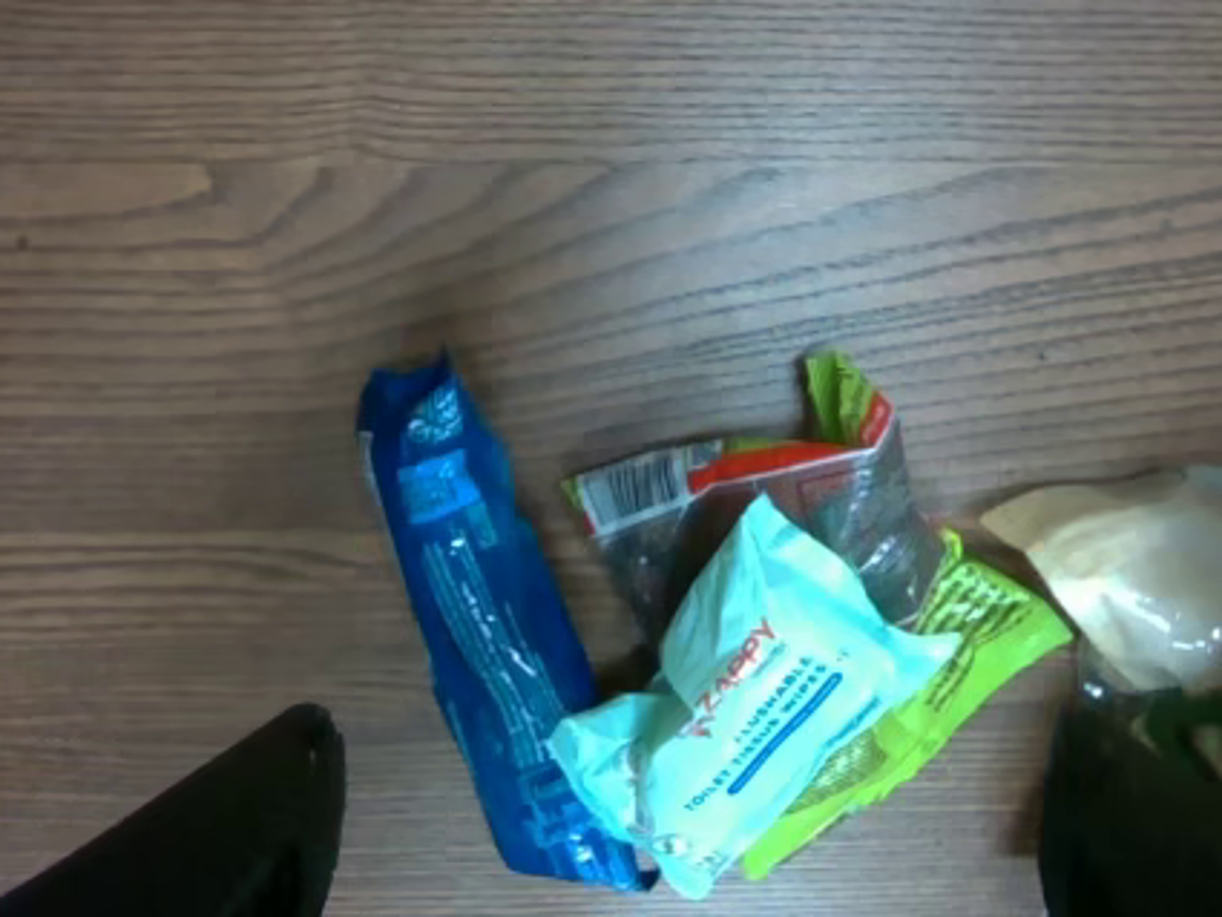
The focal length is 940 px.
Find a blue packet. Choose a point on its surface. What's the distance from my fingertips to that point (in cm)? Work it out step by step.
Where the fingertips would meet: pixel (669, 758), depth ≈ 9.5 cm
Blue packet: pixel (513, 671), depth ≈ 29.5 cm
Ahead = object depth − fingertip depth = 29.5 − 9.5 = 20.0 cm
Right of the fingertips ≈ -5.2 cm
Down from the fingertips ≈ 4.3 cm
Straight-line distance = √(ahead² + right² + down²) = √(20.0² + (-5.2)² + 4.3²) = 21.1 cm
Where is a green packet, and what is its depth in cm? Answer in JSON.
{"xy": [979, 607], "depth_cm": 32.7}
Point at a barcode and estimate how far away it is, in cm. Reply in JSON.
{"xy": [634, 487], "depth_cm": 30.6}
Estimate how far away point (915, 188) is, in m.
0.320
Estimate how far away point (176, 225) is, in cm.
30.8
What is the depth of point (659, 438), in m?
0.326
